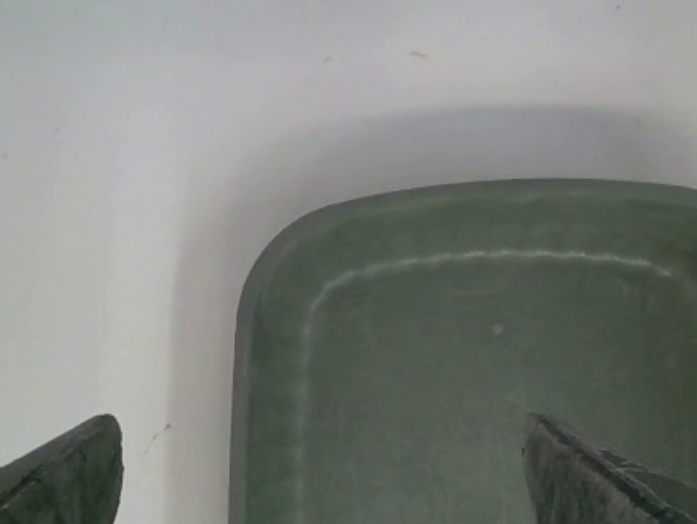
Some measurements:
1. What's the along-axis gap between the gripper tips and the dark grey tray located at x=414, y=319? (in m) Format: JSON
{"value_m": 0.171}
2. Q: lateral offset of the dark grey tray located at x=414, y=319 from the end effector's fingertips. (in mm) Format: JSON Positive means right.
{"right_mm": 49}
